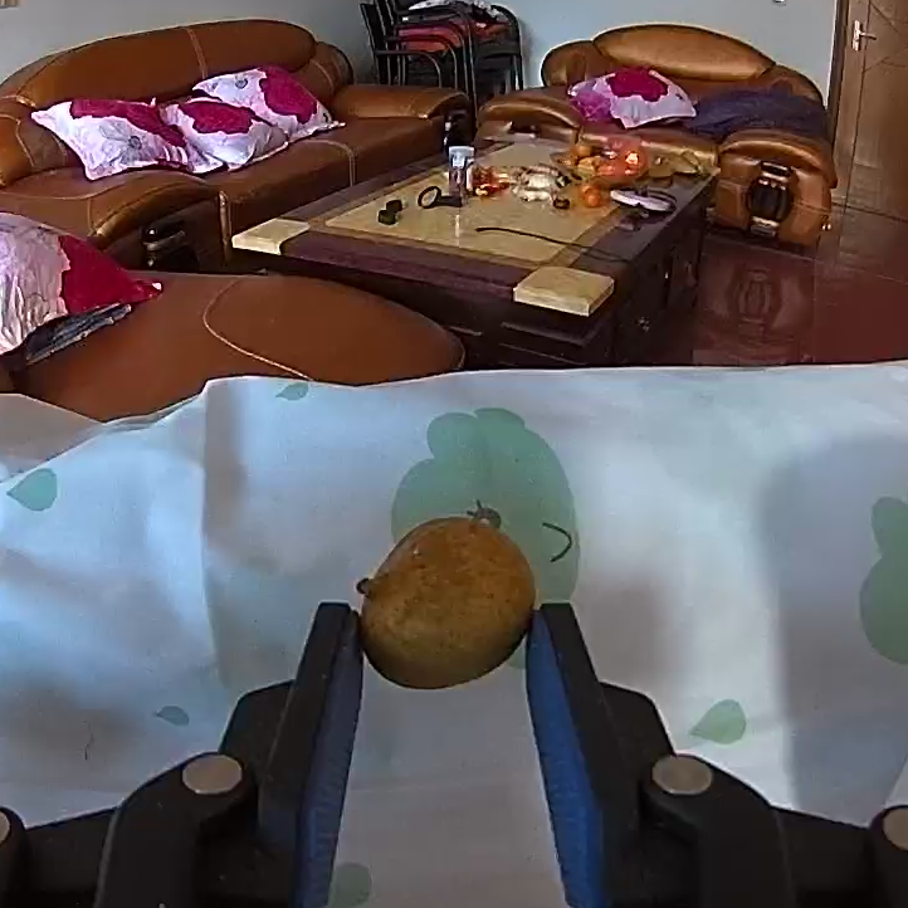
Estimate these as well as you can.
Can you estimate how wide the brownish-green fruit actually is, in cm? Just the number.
2.6

